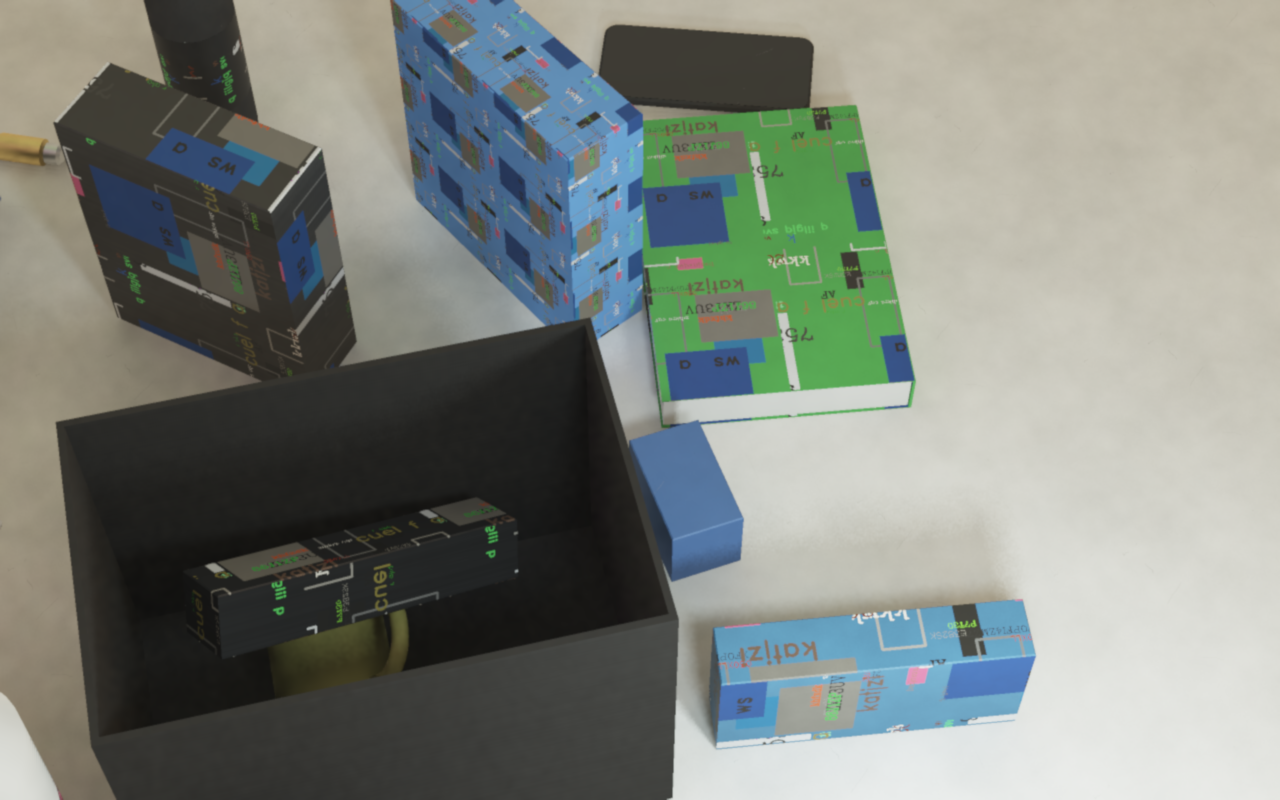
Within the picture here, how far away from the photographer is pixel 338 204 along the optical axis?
5.048 feet

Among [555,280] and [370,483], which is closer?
[370,483]

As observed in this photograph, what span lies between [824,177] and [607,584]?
351 millimetres

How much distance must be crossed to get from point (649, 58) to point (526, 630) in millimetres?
493

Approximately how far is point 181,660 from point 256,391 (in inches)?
9.17

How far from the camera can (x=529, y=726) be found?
1.152 meters

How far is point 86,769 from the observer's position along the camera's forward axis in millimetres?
1285

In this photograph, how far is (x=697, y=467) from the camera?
1.347 metres

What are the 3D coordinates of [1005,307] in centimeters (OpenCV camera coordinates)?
(25.5, -6.4, 148.6)

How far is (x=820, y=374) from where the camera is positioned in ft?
4.641

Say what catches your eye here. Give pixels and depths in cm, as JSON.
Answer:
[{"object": "phone", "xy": [707, 69], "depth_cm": 160.4}, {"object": "box", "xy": [869, 673], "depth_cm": 123.0}]

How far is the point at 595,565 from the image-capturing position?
4.473 ft

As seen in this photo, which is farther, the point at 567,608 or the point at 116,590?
the point at 567,608

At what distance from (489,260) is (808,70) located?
29.8 cm

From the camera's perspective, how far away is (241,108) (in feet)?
5.069

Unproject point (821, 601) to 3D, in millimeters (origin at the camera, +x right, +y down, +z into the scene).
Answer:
(115, 128, 1352)

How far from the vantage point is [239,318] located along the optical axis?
4.575ft
